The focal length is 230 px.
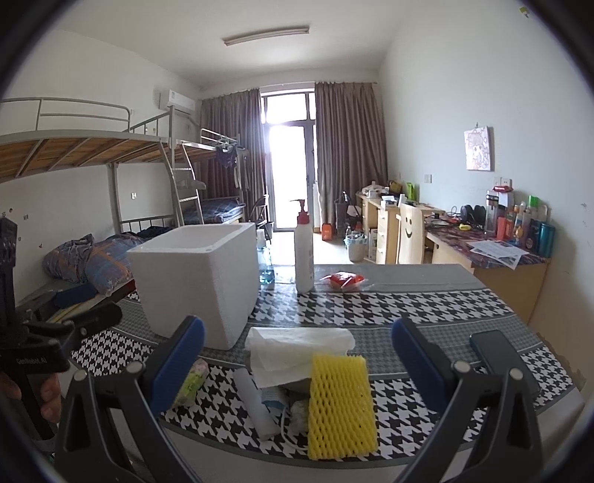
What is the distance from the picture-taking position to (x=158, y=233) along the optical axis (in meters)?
1.78

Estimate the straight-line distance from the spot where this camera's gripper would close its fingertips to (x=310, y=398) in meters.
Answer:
0.12

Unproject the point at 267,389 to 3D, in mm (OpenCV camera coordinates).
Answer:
(-32, 146, 211)

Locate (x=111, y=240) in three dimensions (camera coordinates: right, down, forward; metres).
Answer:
(-1.293, -0.088, 1.193)

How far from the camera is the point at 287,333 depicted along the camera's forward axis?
0.802ft

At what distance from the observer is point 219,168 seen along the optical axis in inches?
150.80

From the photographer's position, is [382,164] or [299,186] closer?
[382,164]

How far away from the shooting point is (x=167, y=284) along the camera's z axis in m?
0.29

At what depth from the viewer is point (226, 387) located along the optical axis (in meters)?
0.25

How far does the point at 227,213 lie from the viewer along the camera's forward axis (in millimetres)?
3294

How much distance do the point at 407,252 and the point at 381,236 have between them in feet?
2.67

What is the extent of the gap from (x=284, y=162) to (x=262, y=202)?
1246 mm

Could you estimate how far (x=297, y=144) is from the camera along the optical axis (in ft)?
12.26

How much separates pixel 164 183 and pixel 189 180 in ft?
4.56

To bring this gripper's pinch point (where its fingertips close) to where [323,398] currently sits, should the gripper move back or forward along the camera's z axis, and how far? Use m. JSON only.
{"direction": "forward", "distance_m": 0.060}

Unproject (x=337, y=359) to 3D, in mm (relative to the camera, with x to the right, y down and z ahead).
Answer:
(43, 115, 224)

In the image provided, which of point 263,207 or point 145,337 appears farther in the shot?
point 263,207

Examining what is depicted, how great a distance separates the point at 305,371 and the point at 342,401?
51 millimetres

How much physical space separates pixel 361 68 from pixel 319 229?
10.416 ft

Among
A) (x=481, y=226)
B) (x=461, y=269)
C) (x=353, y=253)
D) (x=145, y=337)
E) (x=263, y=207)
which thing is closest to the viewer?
(x=145, y=337)

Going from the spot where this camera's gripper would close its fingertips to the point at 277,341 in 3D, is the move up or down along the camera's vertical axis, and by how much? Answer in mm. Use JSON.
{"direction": "down", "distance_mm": 54}

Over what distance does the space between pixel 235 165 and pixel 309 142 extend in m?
1.36

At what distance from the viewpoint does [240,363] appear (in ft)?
0.96

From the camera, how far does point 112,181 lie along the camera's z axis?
1925 mm

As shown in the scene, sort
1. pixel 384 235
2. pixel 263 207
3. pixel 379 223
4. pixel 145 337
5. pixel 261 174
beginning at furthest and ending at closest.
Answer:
1. pixel 261 174
2. pixel 263 207
3. pixel 379 223
4. pixel 384 235
5. pixel 145 337

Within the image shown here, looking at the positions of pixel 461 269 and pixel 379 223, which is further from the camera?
pixel 379 223

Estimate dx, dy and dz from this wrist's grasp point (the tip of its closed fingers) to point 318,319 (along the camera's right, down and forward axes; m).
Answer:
(0.036, 0.082, 0.266)
